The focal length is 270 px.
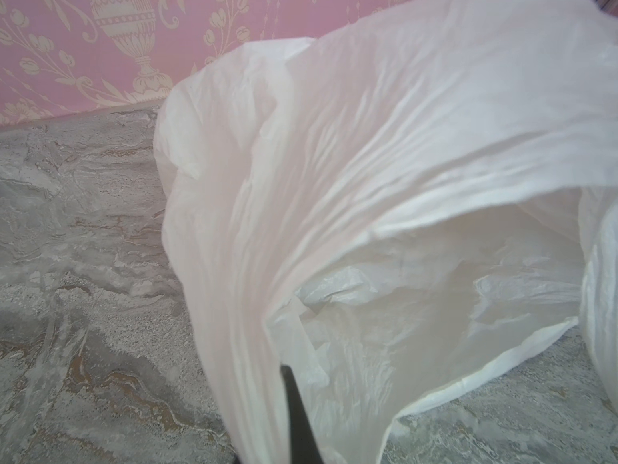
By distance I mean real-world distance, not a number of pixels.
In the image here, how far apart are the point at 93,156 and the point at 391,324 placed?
1.452 feet

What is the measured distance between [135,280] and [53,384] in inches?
4.21

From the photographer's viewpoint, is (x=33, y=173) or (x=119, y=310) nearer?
(x=119, y=310)

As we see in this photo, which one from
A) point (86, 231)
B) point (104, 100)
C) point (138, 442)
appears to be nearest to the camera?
point (138, 442)

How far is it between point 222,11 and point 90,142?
27.1 centimetres

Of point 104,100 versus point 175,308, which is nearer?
point 175,308

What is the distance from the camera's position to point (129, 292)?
0.273 m

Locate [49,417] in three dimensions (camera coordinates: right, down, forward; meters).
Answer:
(-0.229, 0.153, 0.216)

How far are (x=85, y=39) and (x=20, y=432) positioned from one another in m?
0.452

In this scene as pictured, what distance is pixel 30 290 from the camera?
0.262 meters

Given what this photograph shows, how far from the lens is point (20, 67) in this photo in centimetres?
34.6

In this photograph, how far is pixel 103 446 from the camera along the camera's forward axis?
0.696 feet

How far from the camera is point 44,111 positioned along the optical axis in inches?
15.76

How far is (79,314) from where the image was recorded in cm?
25.7

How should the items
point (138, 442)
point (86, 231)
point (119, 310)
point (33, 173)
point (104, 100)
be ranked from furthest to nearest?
point (104, 100), point (33, 173), point (86, 231), point (119, 310), point (138, 442)

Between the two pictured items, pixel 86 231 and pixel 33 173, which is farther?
pixel 33 173

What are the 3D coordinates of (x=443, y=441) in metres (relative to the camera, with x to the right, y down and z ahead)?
(0.111, 0.164, 0.245)

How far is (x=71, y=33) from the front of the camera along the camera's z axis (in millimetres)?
339

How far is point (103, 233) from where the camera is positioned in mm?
302

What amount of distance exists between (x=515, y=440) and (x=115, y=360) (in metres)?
0.361

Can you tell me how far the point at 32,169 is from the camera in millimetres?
337

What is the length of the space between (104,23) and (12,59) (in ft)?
0.474

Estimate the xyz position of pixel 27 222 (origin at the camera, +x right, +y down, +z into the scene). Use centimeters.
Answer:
(-35.4, -1.1, 29.9)
